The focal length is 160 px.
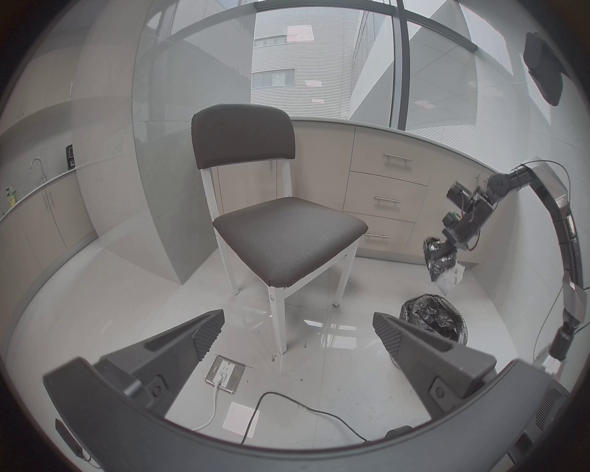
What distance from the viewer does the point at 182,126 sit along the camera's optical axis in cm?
55.9

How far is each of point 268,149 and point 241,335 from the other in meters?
0.734

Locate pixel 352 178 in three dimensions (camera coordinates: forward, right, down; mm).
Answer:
(758, 292, -290)

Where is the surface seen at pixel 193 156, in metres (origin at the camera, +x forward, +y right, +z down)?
(0.692, -0.536, -0.419)

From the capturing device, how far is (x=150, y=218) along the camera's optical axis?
20.66 inches

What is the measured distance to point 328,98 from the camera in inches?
41.00

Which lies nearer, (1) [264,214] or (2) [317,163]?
(1) [264,214]

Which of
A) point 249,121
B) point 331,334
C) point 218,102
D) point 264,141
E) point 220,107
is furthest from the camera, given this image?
point 218,102

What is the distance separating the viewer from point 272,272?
28.8 cm

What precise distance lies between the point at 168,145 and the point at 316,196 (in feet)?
2.528

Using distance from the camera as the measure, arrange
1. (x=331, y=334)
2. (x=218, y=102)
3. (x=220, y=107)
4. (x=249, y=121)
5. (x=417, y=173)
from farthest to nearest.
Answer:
(x=218, y=102) > (x=417, y=173) > (x=331, y=334) > (x=249, y=121) > (x=220, y=107)

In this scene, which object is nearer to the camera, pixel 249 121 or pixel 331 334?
pixel 249 121

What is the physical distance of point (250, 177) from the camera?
2.787 ft

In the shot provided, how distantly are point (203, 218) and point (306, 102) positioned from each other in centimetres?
122.8

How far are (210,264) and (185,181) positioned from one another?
509 mm

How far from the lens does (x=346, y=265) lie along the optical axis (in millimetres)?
579

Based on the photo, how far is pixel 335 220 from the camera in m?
0.473

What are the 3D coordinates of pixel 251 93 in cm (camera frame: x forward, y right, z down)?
(108.4, -39.1, -126.0)

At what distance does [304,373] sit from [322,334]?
18.1 cm

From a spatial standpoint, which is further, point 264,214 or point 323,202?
point 323,202

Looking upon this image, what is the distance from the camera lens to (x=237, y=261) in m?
0.951

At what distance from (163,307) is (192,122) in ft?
2.658

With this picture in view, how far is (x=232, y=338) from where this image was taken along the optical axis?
1.788 ft
